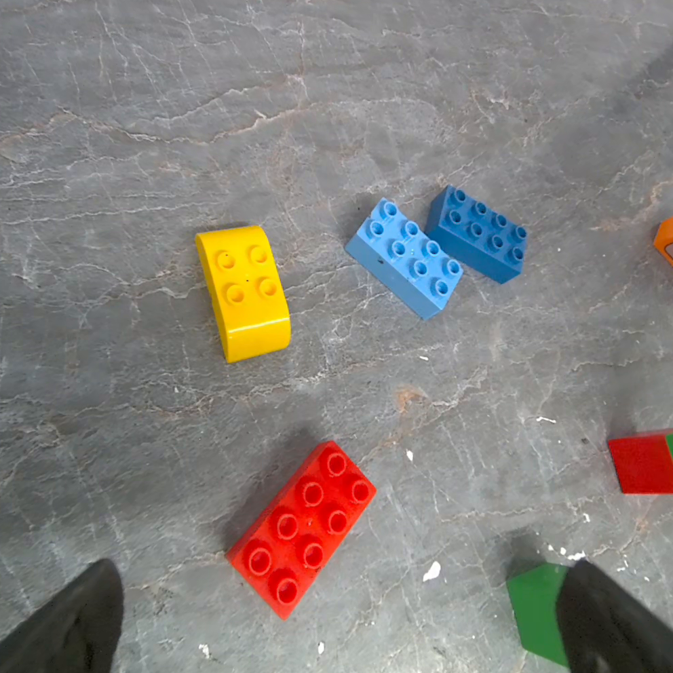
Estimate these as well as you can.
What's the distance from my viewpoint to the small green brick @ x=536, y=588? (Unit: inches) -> 9.0 in
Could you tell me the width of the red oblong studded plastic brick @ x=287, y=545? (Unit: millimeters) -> 34 mm
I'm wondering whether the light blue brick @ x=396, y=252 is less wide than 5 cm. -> Yes
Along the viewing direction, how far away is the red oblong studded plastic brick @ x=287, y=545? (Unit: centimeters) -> 19.2 cm
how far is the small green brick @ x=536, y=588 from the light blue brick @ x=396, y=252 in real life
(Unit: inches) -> 7.0 in
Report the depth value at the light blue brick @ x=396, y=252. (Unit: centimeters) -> 25.8 cm
